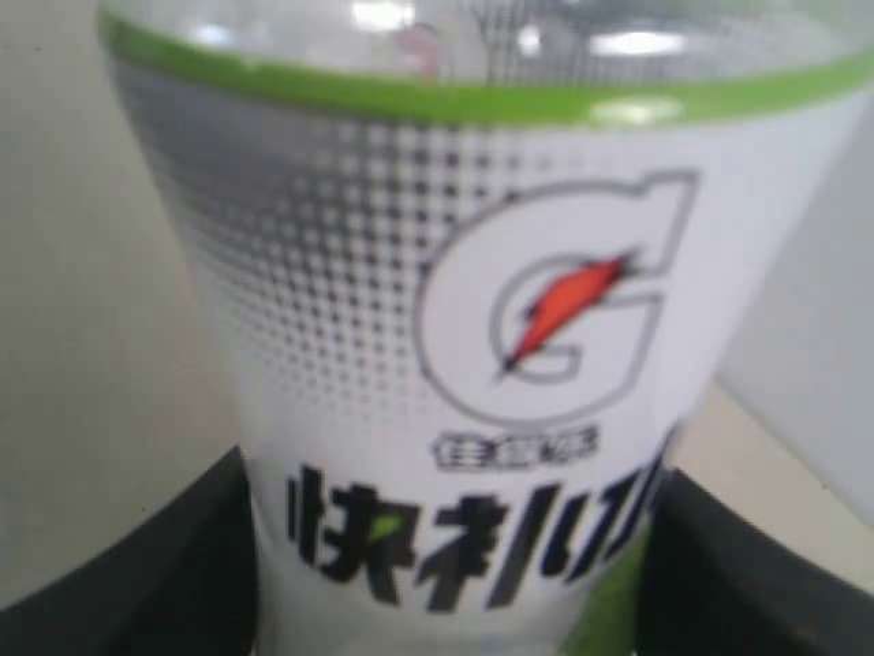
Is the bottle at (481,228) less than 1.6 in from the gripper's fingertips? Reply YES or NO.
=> NO
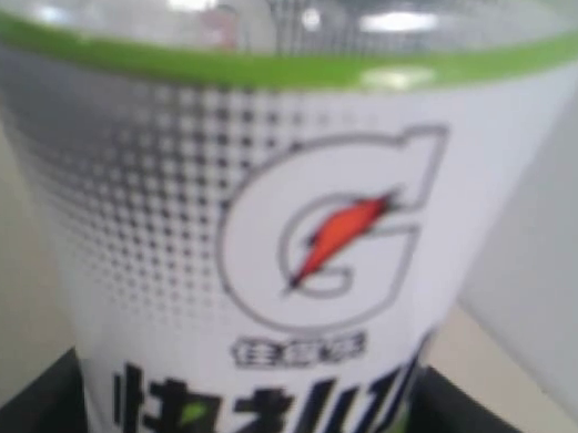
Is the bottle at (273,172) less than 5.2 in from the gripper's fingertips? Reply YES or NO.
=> YES
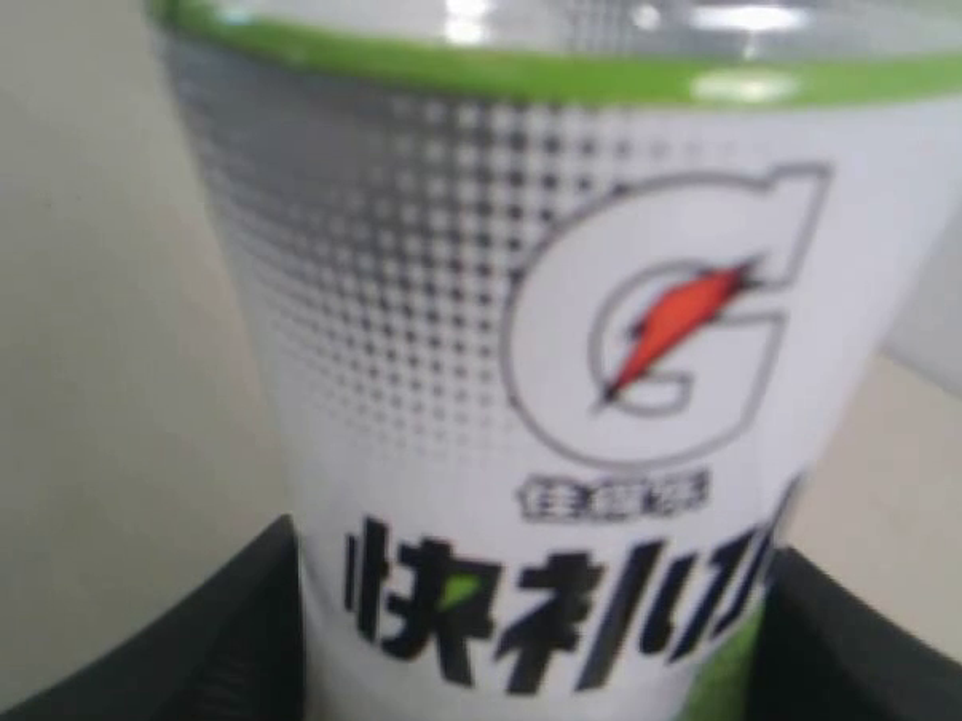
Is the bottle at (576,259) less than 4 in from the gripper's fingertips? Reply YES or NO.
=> YES
